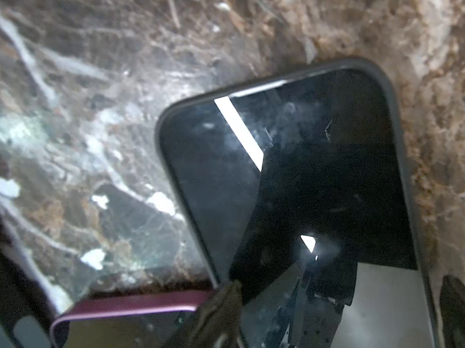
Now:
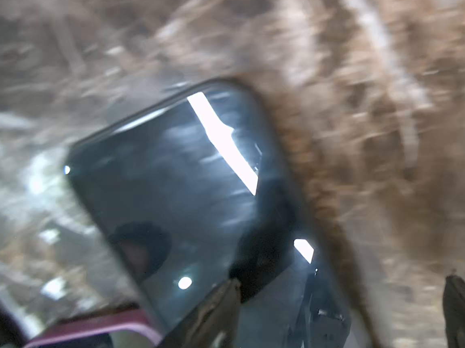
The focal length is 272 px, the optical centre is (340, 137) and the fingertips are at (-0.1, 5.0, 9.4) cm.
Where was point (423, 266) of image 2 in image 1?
out of view
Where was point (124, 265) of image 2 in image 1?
[195, 240]
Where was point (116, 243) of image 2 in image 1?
[192, 216]
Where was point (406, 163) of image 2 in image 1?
out of view
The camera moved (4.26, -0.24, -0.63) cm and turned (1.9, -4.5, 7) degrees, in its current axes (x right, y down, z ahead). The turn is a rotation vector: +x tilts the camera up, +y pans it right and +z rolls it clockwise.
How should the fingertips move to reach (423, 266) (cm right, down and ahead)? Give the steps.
Match in image 1: out of view, so can't triangulate
Estimated depth ≈ 10.2 cm
Right of the camera ≈ 3.1 cm
Down from the camera ≈ 4.5 cm
From the fingertips = (right, down, depth) - fingertips = (3.1, 4.5, 10.2) - (-0.1, 5.0, 9.4) = (3.2, -0.5, 0.8) cm
Would closing now pinch that exact spot? maybe
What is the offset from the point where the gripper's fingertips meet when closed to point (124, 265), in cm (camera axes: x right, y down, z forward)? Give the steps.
Match in image 1: (195, 240)
Lens distortion: small
With the camera's turn undone = (195, 240) rotated by (-1.9, 4.5, -7) degrees = (233, 262)
Shift in x = 233 - 124 = 109 px
Pixels from centre = 233 - 340 = -107 px
Depth = (focal length × move right - pixels from centre × move ahead) / shift = (272 × 4.26 - (-107) × (-0.63)) / 109 = (1158.72 - 67.41) / 109 = 1091.31 / 109 = 10.0 cm
Right of the camera ≈ -8.0 cm
Down from the camera ≈ 4.4 cm
From the fingertips = (right, down, depth) - fingertips = (-8.0, 4.4, 10.0) - (-0.1, 5.0, 9.4) = (-7.9, -0.6, 0.6) cm
Would closing now pinch that exact spot? no
